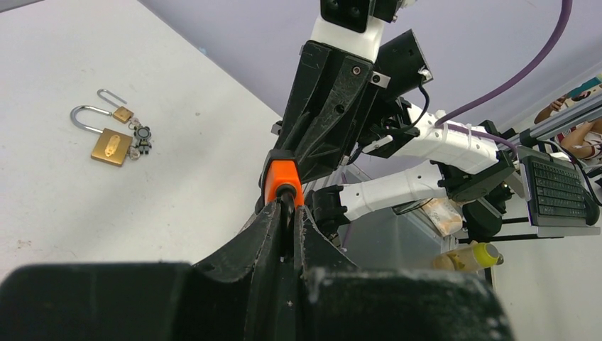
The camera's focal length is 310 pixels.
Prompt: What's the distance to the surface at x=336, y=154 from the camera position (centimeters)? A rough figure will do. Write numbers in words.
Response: Twenty-seven centimetres.

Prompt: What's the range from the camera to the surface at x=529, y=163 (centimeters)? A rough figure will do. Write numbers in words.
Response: Sixty-four centimetres.

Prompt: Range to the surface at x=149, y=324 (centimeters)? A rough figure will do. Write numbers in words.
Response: Three centimetres.

